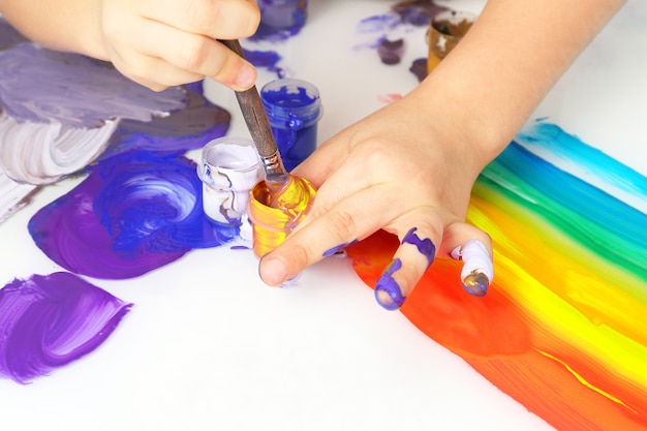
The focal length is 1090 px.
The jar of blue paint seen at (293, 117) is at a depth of 49.7 centimeters.
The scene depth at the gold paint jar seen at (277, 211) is 44.9 centimeters.
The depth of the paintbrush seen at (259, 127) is 43.9 centimeters.
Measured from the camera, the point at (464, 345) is 43.9 centimeters away.
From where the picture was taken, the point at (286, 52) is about 59.9 centimeters away.
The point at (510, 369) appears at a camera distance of 43.0 centimeters.
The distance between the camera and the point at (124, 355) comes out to 42.5 centimeters.
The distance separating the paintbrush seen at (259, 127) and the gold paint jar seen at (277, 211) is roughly 3.6 centimeters.
